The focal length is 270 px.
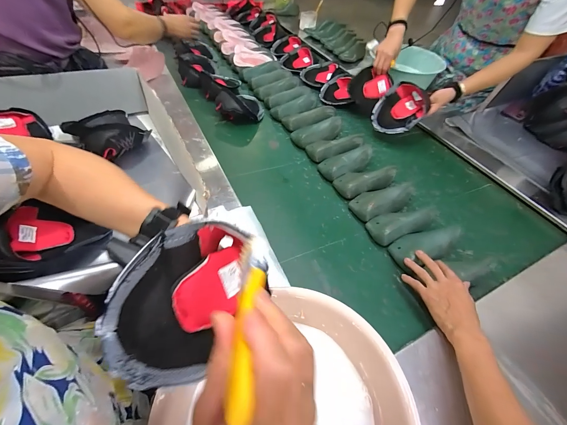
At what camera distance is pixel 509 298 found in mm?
619

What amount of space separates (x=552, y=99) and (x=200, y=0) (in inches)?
76.37

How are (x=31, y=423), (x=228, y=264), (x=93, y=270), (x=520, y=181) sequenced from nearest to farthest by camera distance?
(x=31, y=423) < (x=228, y=264) < (x=93, y=270) < (x=520, y=181)

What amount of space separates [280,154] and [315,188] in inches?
7.04

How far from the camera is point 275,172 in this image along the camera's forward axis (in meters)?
0.814

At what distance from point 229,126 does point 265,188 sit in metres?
0.339

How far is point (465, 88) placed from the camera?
92.3cm

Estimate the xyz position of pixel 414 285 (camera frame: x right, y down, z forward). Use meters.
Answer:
(0.273, 0.151, 0.565)

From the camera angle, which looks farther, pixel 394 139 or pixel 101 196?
pixel 394 139

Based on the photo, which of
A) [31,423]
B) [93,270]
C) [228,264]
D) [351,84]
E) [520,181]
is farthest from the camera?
[351,84]

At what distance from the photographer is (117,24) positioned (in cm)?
82.6

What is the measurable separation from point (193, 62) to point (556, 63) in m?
1.514

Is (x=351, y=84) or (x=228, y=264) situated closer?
(x=228, y=264)

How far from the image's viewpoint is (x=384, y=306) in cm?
57.1

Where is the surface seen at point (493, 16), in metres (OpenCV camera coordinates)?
(0.716, -0.667, 0.927)

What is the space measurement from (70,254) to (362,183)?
695mm

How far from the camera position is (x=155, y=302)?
264mm

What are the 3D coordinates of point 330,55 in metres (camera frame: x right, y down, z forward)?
(0.252, -0.847, 1.458)

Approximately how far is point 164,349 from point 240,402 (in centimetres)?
15.3

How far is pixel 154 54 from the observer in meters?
1.174

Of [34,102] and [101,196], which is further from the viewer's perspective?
[34,102]

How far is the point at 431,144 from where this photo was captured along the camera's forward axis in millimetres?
1007

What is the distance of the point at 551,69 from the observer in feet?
3.761
